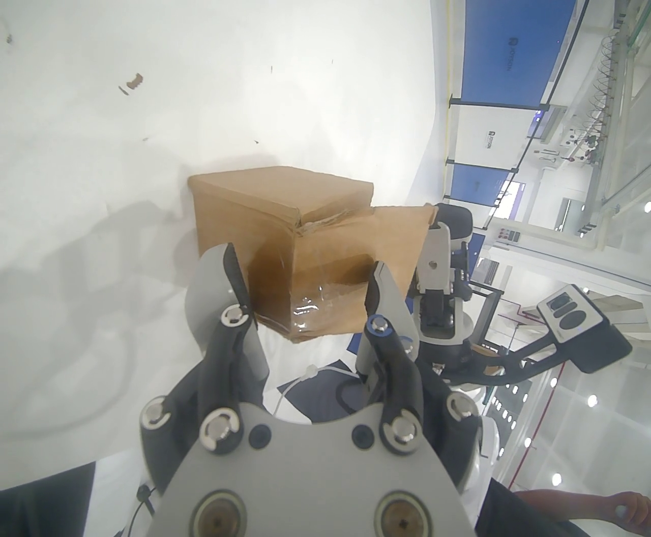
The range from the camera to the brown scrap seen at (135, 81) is 10.1 cm.
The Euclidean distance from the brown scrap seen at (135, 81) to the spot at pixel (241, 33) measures 7.1 cm.
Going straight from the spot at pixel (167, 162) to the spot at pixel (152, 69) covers 4.1 cm.
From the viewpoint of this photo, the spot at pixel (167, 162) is 12.5 cm away.
